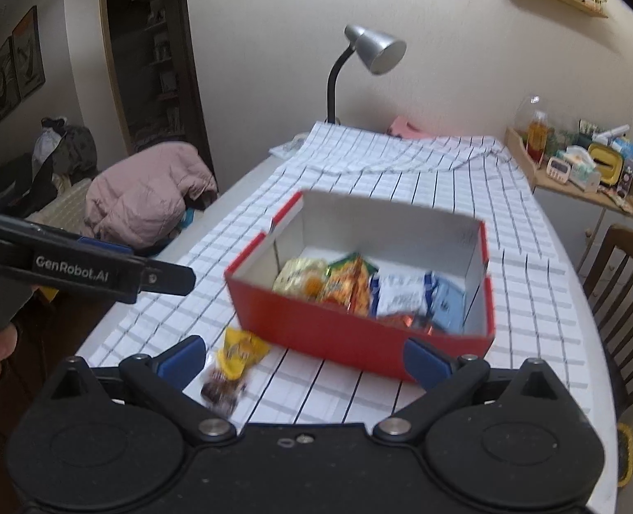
(1) Which is farther out, the spot at (81,195) or the red box at pixel (353,332)?
Solution: Between the spot at (81,195) and the red box at pixel (353,332), the greater distance from the camera belongs to the spot at (81,195).
(2) Identify the one closer to the camera: the spot at (324,322) or the spot at (95,475).
Solution: Of the two, the spot at (324,322) and the spot at (95,475), the one nearest the camera is the spot at (95,475).
(3) Is the separation between the spot at (195,174) and the camera under 60 centimeters? Reply YES or NO.
Solution: NO.
(4) How far is the spot at (114,212) from me, looking through this camera?
Solution: From where the picture was taken, the spot at (114,212) is about 91.2 centimeters away.
